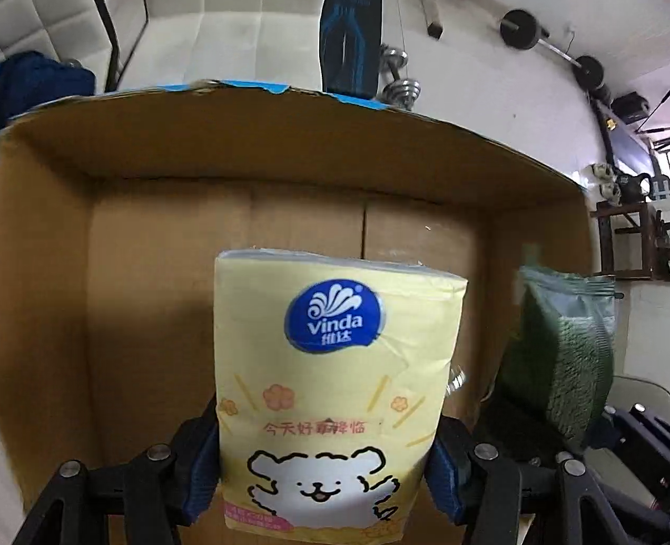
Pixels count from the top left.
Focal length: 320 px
Q: distance between the point at 312,464 and the yellow Vinda tissue pack at 333,387? No need to be exact.
around 1 inch
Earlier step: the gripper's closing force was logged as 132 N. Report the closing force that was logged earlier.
132 N
Work out how far the point at 552,93 is from the point at 268,336. No need to be exact.
around 110 inches
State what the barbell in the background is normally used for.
Weight training
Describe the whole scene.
A black gripper with blue pads holds a pale yellow pack over an open cardboard box. A green package is at the right side of the box. Behind it are a pale floor, a barbell, dumbbells and a brown wooden stool.
From the camera, how far is the yellow Vinda tissue pack at 333,387? No need to be exact.
around 3 inches
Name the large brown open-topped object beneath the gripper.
A cardboard box
